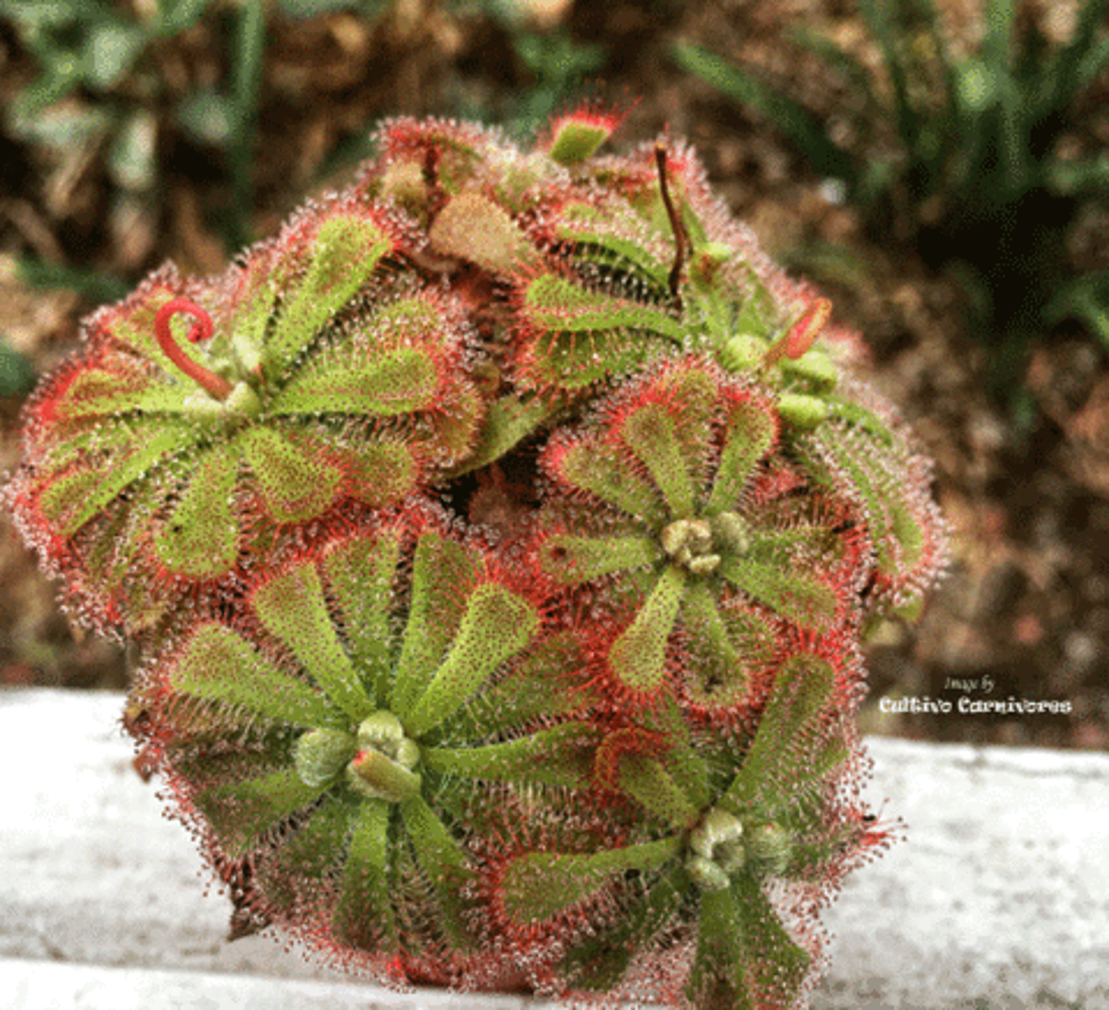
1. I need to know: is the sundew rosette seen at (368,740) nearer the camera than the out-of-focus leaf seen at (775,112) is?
Yes.
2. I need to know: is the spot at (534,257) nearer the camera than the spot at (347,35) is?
Yes.
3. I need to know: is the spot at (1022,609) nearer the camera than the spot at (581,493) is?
No.
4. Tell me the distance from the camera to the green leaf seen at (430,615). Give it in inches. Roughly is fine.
Depth: 6 inches.
